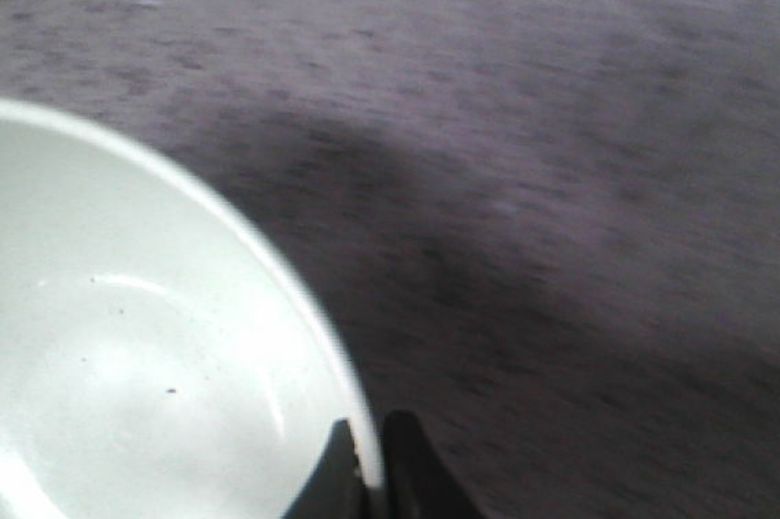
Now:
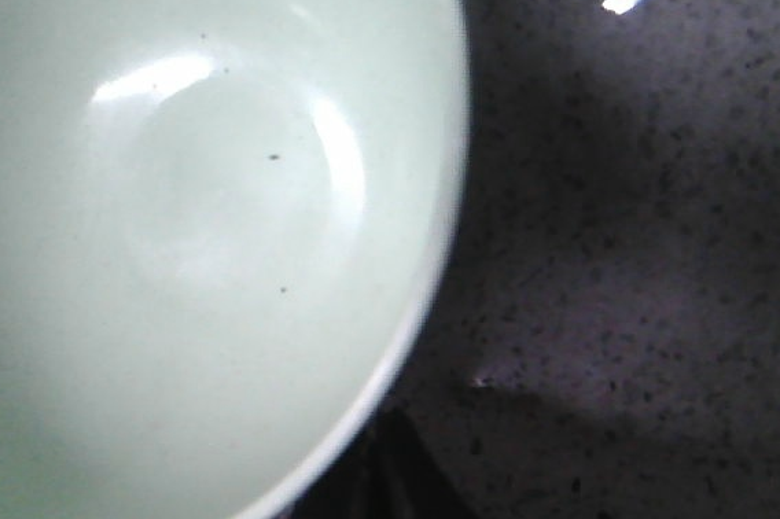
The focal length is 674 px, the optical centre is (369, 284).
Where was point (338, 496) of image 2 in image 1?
on the gripper
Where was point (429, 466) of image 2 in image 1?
on the gripper
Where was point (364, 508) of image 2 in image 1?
on the gripper
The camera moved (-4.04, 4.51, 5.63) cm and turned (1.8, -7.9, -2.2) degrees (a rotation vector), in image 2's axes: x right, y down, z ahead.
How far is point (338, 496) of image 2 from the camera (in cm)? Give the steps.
Match in image 1: it moves with the camera, so can't triangulate
Depth by eye ≈ 8.6 cm
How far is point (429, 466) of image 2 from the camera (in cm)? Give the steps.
Match in image 1: it moves with the camera, so can't triangulate
Depth by eye ≈ 9.4 cm
